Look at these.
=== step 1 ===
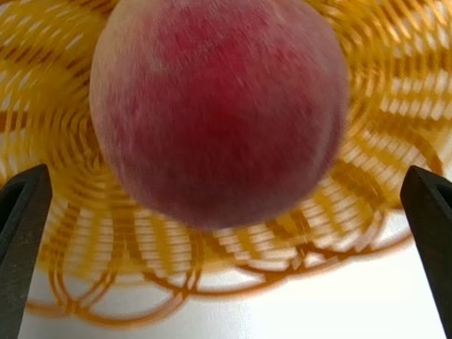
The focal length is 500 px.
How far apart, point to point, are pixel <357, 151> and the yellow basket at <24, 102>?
Roughly 116 mm.
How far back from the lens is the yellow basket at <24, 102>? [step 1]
Roughly 167 mm.
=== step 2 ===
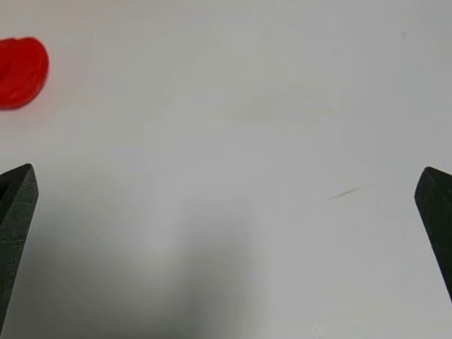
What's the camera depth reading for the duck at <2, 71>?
Roughly 279 mm.
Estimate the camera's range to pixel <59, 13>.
Roughly 338 mm.
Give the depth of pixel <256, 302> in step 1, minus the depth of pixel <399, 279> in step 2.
-57 mm.
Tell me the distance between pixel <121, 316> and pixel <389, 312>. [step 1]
Roughly 119 mm.
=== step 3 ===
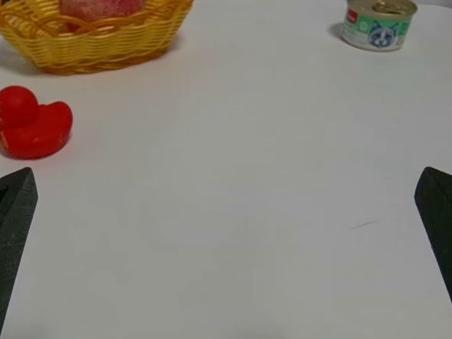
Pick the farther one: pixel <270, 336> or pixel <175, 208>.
Pixel <175, 208>.
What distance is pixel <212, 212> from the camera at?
Roughly 290 mm.
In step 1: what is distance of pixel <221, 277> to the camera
Roughly 218 mm.
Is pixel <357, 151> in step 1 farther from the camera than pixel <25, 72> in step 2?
No.
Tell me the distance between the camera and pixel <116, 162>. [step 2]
Roughly 292 mm.
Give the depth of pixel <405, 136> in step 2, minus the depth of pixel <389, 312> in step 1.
100 mm.
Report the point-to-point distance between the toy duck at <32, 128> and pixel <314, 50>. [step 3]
Roughly 294 mm.
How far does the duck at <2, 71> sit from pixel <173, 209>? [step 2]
Roughly 126 mm.
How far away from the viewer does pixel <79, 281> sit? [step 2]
Roughly 257 mm.
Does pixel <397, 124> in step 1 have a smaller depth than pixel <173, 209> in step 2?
Yes.
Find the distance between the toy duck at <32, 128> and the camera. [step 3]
Roughly 307 mm.
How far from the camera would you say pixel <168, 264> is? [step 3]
Roughly 255 mm.
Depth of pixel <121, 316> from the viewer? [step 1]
Roughly 221 mm.
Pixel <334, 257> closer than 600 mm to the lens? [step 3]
Yes.
